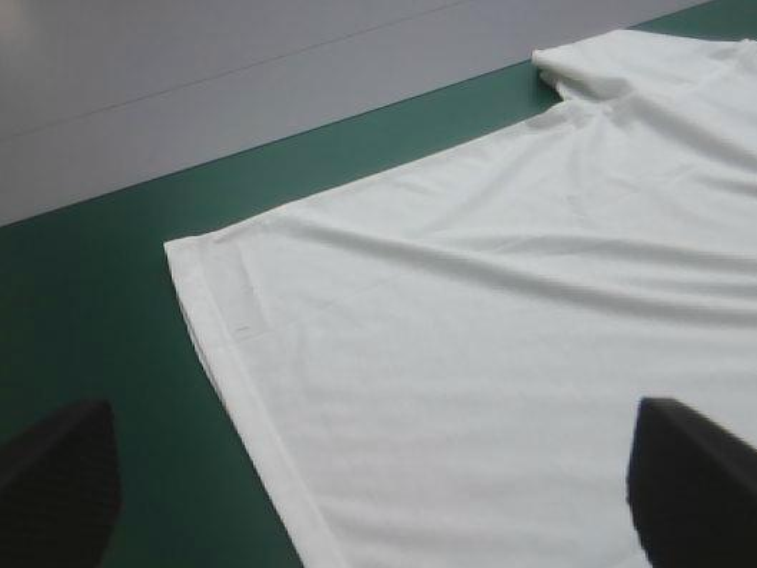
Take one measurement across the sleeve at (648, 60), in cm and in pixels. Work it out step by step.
Actual span ≈ 19.5 cm
Opposite edges: (542, 74), (738, 49)
Apparent span = sqrt((738 - 542)^2 + (74 - 49)^2) = 198 px
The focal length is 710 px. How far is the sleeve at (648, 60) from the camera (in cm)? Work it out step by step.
Distance from the camera = focal length * actual span / apparent span = 710 * 19.5 / 198 = 69.9 cm
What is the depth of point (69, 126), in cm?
72.6
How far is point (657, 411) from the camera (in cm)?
11.0
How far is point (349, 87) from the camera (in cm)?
72.9
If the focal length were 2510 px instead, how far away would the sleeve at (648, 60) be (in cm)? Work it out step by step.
Distance from the camera = focal length * actual span / apparent span = 2510 * 19.5 / 198 = 247.2 cm
